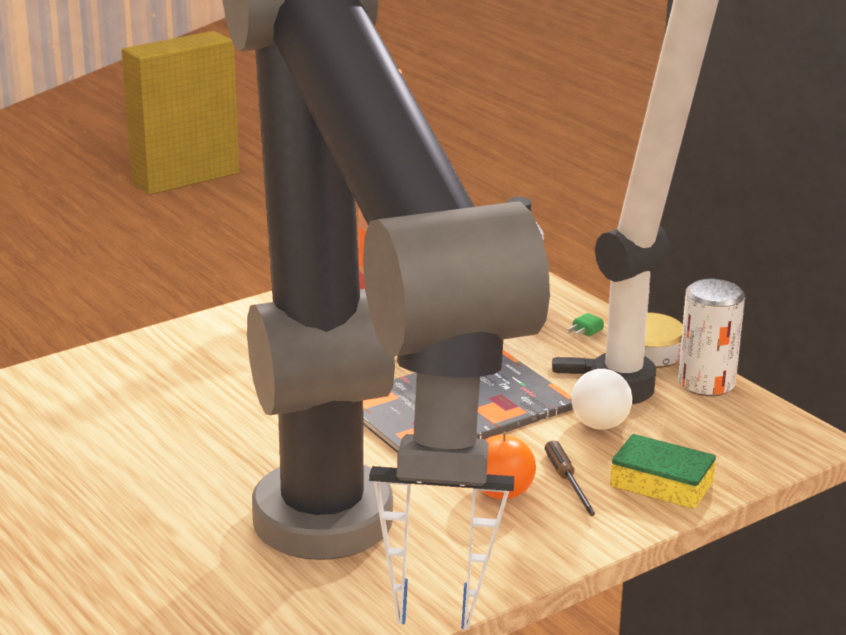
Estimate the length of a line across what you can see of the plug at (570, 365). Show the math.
Actual span ≈ 4.6 cm
Edge pixels: (552, 365), (591, 365)
Span in pixels = 591 - 552 = 39 px
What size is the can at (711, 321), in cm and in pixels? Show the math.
Actual span ≈ 13.4 cm
Edge pixels: (704, 395), (716, 280)
Span in pixels = √((716 - 704)² + (395 - 280)²) = 116 px
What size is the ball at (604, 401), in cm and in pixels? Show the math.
Actual span ≈ 6.6 cm
Edge pixels: (580, 377), (623, 420)
Span in pixels = √((623 - 580)² + (420 - 377)²) = 61 px
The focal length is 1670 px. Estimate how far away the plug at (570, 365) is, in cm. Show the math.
Depth = focal length × actual span / span in pixels = 1670 × 4.6 / 39 = 197.0 cm
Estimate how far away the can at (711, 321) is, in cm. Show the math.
Depth = focal length × actual span / span in pixels = 1670 × 13.4 / 116 = 192.9 cm
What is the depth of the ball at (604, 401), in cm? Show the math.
Depth = focal length × actual span / span in pixels = 1670 × 6.6 / 61 = 180.7 cm
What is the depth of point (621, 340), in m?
1.885
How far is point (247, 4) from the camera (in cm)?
142.7
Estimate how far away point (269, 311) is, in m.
1.559
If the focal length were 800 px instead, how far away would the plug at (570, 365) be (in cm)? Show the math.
Depth = focal length × actual span / span in pixels = 800 × 4.6 / 39 = 94.4 cm
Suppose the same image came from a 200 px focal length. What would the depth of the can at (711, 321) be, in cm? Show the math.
Depth = focal length × actual span / span in pixels = 200 × 13.4 / 116 = 23.1 cm
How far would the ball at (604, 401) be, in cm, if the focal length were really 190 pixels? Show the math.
Depth = focal length × actual span / span in pixels = 190 × 6.6 / 61 = 20.6 cm
